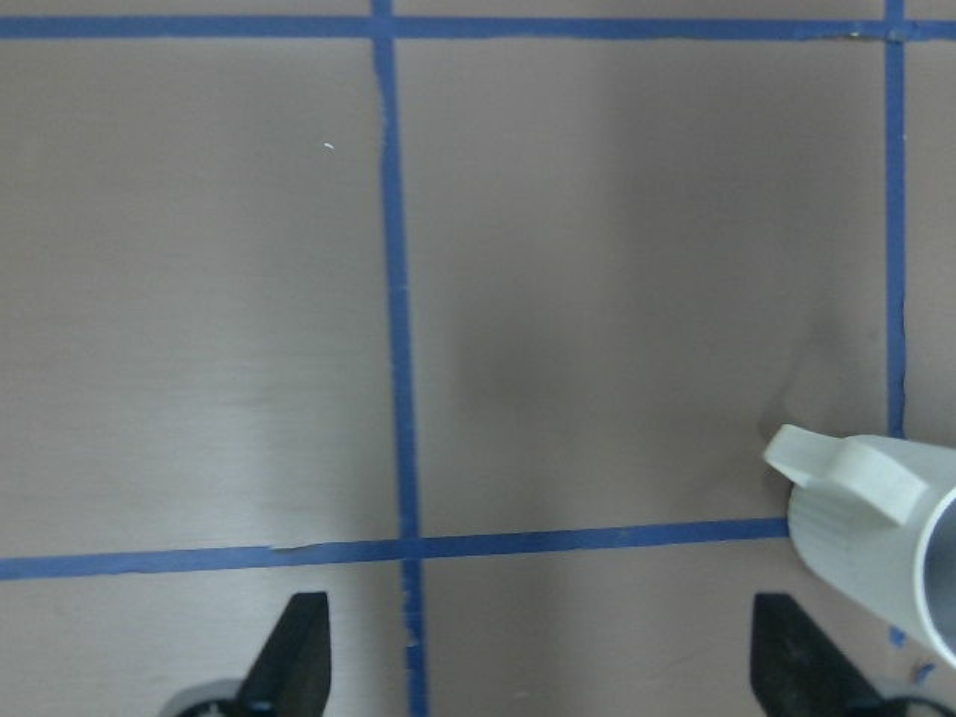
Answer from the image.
Is the fingertip distance to the cup @ (871, 514) shorter than 290 millimetres? Reply YES or NO.
YES
